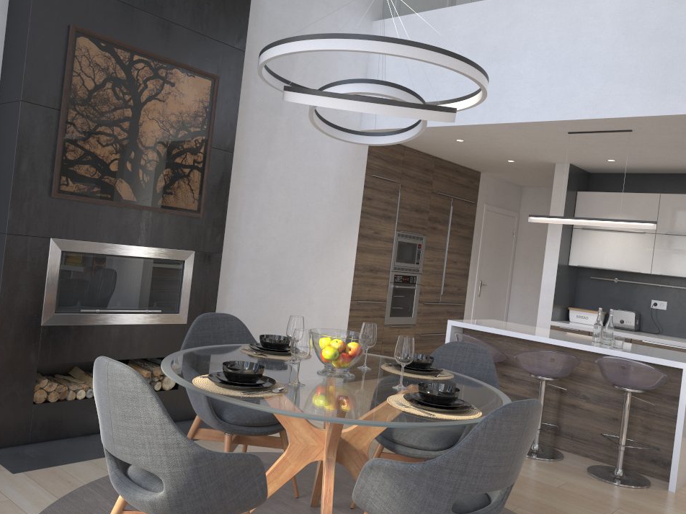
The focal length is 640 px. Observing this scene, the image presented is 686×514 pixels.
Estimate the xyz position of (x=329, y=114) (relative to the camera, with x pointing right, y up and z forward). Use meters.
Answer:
(-0.12, 1.29, 5.81)

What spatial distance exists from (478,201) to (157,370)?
16.2 ft

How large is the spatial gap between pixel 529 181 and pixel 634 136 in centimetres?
313

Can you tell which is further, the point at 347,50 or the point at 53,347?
the point at 53,347

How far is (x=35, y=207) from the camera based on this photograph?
11.8 feet

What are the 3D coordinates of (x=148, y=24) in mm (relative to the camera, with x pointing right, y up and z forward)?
(-1223, 1462, 4016)

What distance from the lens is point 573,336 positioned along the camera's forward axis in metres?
5.20

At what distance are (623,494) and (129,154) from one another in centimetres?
377

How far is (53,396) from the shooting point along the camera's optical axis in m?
3.78

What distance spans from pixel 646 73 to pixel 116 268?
3.83 metres

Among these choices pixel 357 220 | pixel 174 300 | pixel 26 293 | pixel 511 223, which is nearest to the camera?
pixel 26 293

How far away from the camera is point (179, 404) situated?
446 cm

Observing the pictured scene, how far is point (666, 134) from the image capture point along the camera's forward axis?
495cm

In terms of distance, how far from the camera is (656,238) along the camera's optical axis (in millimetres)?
6311

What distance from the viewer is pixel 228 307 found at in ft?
16.8

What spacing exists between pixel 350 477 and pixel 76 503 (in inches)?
59.2

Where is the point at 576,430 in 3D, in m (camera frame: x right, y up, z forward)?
(1.76, -1.31, 4.83)

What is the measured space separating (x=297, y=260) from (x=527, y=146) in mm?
2416

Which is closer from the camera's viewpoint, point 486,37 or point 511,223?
point 486,37

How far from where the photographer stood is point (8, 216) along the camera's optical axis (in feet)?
11.4

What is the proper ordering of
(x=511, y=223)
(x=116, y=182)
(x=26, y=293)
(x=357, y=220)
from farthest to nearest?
(x=511, y=223) → (x=357, y=220) → (x=116, y=182) → (x=26, y=293)

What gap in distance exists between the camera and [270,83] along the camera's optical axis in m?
2.94
